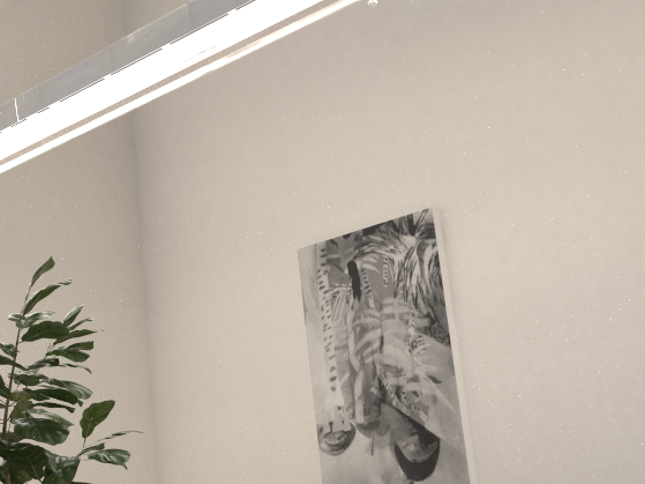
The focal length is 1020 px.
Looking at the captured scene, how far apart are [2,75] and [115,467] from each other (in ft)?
6.20

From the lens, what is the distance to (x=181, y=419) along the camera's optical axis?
16.2 ft

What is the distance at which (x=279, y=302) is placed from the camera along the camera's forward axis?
4.59 m

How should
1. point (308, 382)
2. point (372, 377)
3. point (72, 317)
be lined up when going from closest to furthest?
point (72, 317) → point (372, 377) → point (308, 382)

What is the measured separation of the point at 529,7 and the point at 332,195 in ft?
3.84

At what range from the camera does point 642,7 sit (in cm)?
357

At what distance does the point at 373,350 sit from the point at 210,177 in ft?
4.40

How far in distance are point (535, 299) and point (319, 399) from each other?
109cm

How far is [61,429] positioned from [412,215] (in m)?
2.38

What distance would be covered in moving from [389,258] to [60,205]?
68.0 inches

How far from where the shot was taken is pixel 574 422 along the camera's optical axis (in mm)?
3577

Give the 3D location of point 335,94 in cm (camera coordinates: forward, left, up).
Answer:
(450, -6, 65)

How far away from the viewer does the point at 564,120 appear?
147 inches

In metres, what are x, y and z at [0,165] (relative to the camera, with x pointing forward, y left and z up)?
(3.25, 0.98, 0.23)

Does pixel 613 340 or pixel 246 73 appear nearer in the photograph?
pixel 613 340

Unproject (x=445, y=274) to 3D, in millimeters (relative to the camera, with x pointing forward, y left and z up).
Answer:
(3996, -486, -127)

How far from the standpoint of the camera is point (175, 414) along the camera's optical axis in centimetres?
497

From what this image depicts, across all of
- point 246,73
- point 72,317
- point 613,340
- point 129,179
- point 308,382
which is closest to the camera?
point 72,317

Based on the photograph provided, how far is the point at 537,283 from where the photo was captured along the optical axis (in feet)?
12.3

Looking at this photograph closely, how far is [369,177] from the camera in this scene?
14.2ft

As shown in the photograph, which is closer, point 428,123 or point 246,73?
point 428,123

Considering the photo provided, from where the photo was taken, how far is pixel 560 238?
3690mm

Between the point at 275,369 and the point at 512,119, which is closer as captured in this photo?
the point at 512,119
